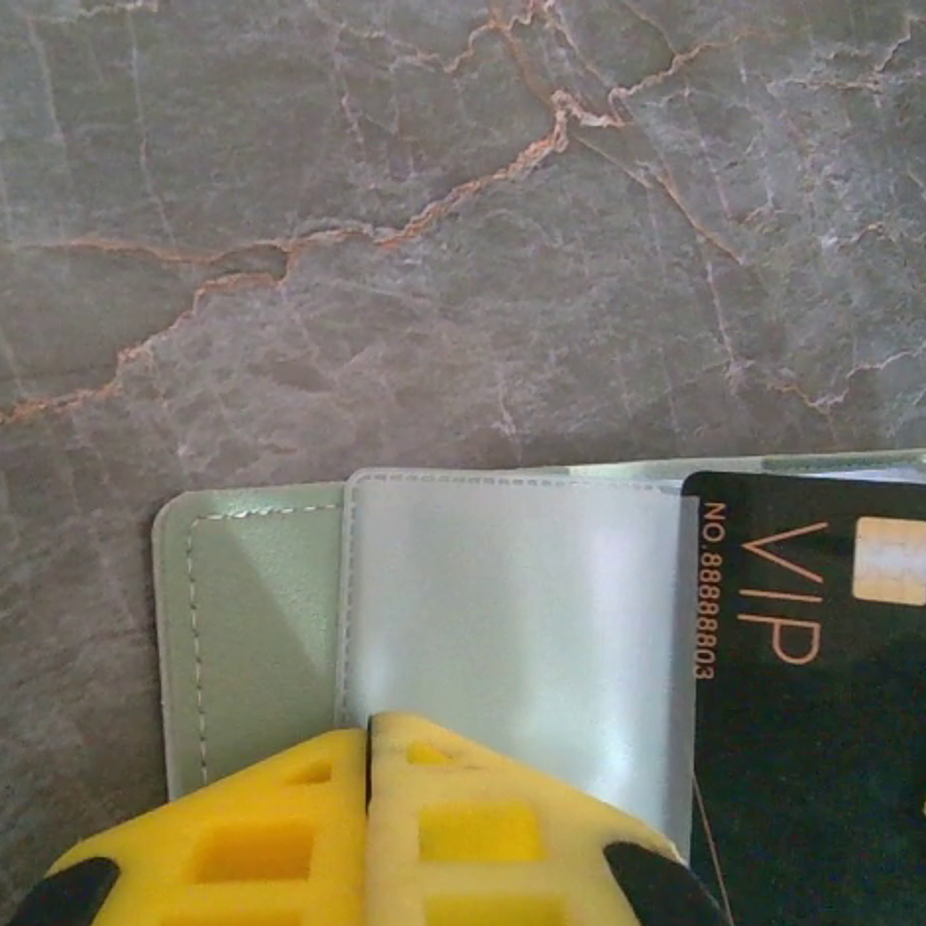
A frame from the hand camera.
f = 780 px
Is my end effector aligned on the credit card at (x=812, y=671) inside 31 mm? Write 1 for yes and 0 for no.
0
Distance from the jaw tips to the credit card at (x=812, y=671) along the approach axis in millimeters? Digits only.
13
